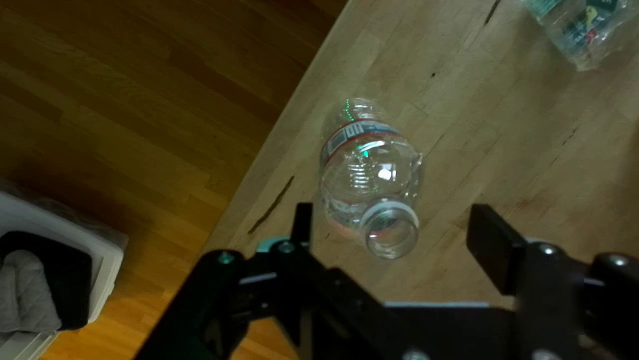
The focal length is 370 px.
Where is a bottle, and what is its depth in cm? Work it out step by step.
Position in the image: (369, 159)
Opposite edges: (320, 175), (419, 180)
Size in the image = √((419 - 320)² + (180 - 175)²) = 99 px
True size ≈ 5.7 cm
Distance = focal length · true size / size in the image = 370 · 5.7 / 99 = 21.3 cm
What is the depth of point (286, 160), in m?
0.36
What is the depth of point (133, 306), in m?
1.60
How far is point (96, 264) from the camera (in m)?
1.33
